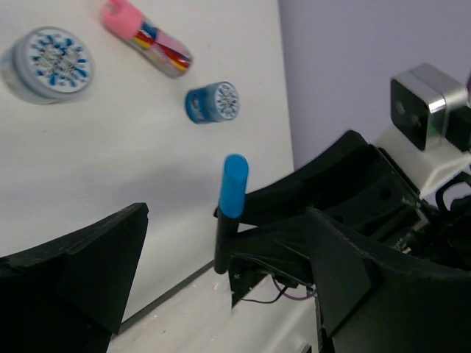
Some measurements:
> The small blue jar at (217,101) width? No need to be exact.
6 cm
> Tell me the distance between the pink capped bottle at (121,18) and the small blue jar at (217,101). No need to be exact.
17 cm
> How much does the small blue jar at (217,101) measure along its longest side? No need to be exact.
9 cm
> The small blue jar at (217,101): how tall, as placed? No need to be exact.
7 cm
